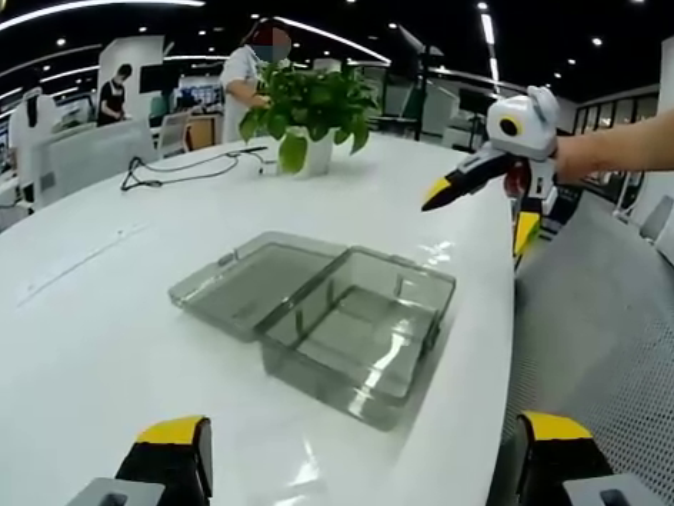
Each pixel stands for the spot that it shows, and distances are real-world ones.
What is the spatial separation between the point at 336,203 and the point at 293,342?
0.373 metres

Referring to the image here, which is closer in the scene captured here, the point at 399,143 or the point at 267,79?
the point at 267,79

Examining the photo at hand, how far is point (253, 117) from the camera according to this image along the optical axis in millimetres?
656

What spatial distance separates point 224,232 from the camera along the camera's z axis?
44.6 centimetres

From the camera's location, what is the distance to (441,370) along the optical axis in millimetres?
235

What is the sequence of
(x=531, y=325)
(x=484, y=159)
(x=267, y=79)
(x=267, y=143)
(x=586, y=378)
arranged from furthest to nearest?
1. (x=267, y=143)
2. (x=267, y=79)
3. (x=484, y=159)
4. (x=531, y=325)
5. (x=586, y=378)

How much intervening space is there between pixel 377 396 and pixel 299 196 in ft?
1.627

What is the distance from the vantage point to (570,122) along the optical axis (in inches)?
160.48

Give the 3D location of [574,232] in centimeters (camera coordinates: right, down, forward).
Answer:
(29.9, -3.6, 29.5)

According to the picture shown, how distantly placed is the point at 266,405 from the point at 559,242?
388 millimetres

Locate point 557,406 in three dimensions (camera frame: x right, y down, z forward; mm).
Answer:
(178, 120, 171)

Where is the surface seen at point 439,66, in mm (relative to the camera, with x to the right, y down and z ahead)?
(1771, -3505, 4562)

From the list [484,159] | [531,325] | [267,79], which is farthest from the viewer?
[267,79]

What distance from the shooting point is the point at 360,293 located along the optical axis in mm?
324

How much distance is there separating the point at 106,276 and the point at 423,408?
0.414 meters

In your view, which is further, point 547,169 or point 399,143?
point 399,143

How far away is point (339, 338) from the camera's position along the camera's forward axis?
26.5 centimetres

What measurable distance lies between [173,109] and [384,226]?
155.19 inches

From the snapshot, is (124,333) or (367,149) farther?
(367,149)

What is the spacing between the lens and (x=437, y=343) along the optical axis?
265 mm

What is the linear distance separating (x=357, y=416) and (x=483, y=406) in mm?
104

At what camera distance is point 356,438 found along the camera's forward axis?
178mm

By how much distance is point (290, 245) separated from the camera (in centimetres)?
36.2
